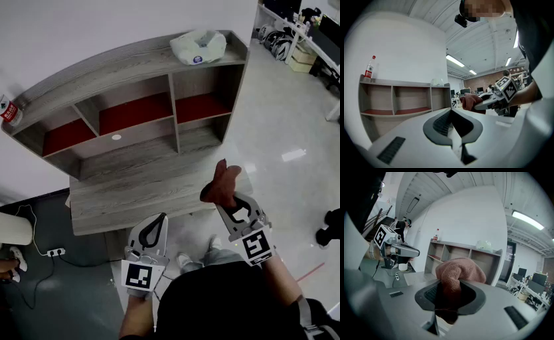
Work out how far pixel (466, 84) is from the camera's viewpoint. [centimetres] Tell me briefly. Approximately 499 cm.
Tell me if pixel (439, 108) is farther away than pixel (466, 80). no
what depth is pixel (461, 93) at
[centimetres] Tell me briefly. Roughly 308 cm.
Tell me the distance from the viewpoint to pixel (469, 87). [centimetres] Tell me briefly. Around 483 cm.
